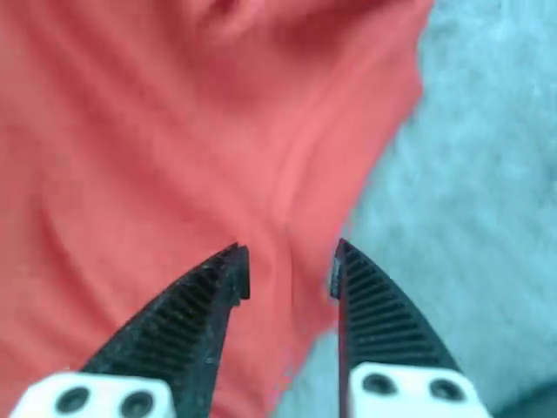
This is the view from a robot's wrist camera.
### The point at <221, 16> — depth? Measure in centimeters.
12.8

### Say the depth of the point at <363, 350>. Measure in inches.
3.4

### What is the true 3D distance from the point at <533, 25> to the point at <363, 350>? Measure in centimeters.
12.7

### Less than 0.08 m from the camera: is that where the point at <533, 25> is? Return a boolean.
False

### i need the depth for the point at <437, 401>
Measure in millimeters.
73

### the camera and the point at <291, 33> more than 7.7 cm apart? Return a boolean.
True

